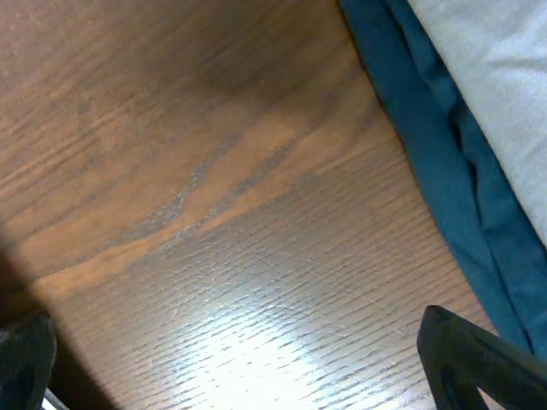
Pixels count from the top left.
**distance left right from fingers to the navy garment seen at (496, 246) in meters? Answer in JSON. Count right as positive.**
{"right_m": 0.137}

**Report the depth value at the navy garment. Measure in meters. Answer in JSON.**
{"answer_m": 0.192}

